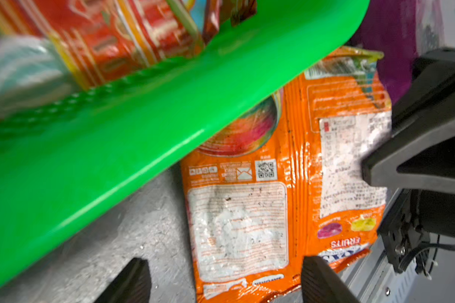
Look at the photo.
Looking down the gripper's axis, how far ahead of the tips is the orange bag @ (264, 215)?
0.051 meters.

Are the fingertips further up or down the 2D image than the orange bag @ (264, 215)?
Down.

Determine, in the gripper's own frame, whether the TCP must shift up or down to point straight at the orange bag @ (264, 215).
Down.

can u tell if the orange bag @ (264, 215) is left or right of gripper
Right.

